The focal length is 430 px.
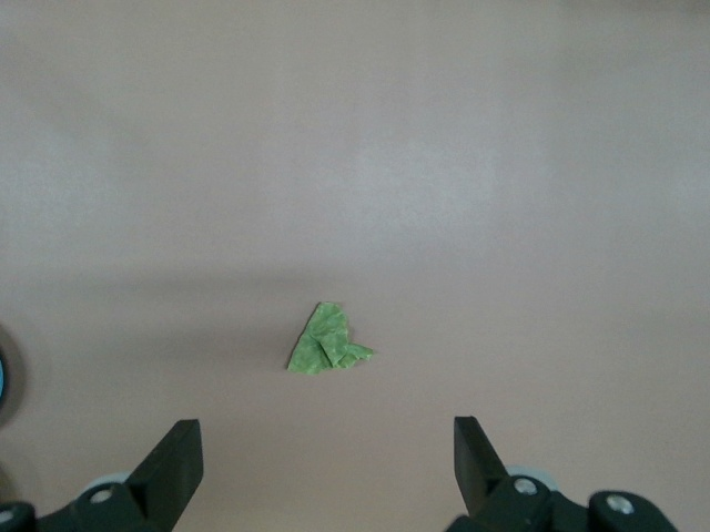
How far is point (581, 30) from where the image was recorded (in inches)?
23.54

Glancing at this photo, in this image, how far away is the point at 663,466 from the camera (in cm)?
66.9

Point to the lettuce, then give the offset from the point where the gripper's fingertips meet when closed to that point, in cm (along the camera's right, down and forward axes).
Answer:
[327,340], offset (-3.2, 4.5, 45.1)

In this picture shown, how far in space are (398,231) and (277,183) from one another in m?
0.183

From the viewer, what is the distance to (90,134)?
0.583 meters

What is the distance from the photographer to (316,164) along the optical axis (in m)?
0.601

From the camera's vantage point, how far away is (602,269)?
2.077ft

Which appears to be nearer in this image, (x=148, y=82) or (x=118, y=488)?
(x=118, y=488)

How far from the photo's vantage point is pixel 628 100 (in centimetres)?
61.0

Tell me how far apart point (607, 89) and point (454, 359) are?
44.7 centimetres

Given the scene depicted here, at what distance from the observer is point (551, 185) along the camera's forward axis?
618 mm

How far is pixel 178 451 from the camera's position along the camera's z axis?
5.10 inches

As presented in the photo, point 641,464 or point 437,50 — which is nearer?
point 437,50

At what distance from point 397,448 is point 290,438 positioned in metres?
0.163

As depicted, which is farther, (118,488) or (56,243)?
(56,243)

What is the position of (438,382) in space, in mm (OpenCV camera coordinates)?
(121, 172, 639)

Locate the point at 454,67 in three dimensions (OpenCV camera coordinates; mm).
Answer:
(135, -280, 596)

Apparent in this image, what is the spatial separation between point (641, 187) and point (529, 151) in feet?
0.583
